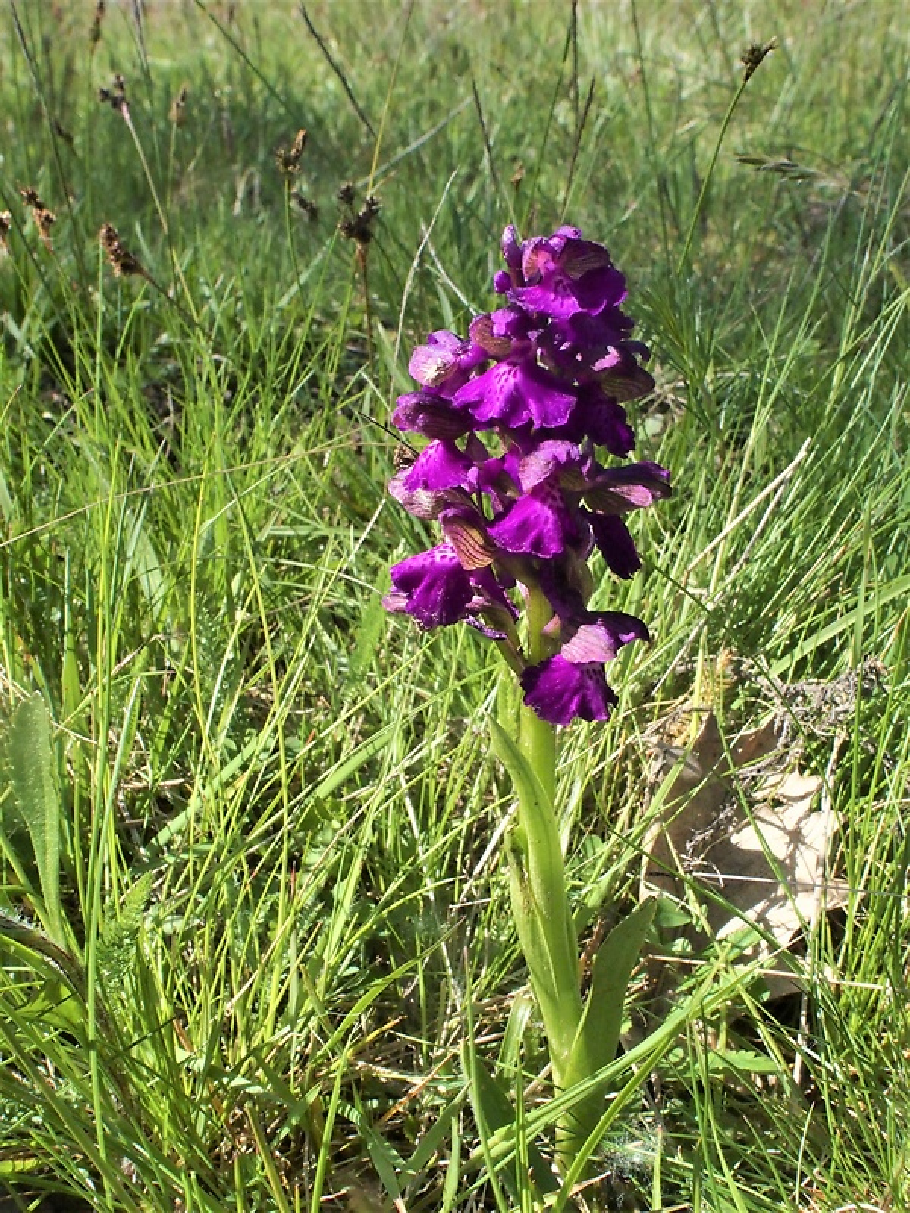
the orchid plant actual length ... 16.9 cm.
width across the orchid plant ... 4.4 cm.
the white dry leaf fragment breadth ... 4.4 cm.
